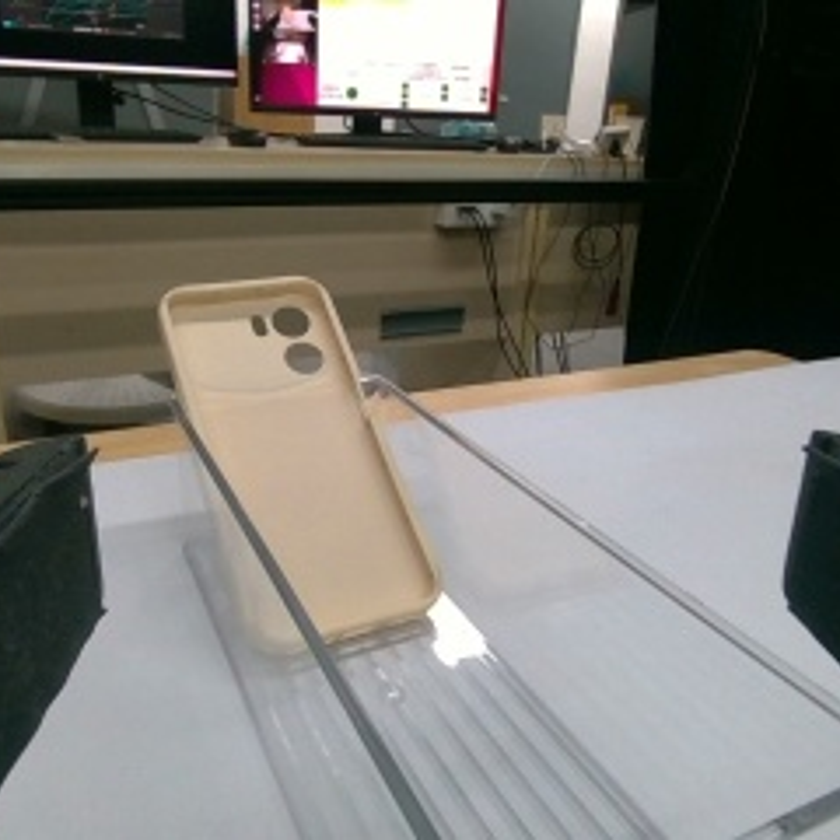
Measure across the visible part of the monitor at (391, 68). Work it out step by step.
True span: about 61.9 cm
Edges: (250, 68), (498, 68)
Span in the image = 498 - 250 = 248 px
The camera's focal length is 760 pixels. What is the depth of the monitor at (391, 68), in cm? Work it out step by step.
Distance from the camera = focal length * true span / span in the image = 760 * 61.9 / 248 = 189.7 cm
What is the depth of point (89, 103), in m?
1.711
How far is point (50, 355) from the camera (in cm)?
141.4
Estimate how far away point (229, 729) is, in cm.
24.7
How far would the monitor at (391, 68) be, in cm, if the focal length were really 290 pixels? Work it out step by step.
Distance from the camera = focal length * true span / span in the image = 290 * 61.9 / 248 = 72.4 cm
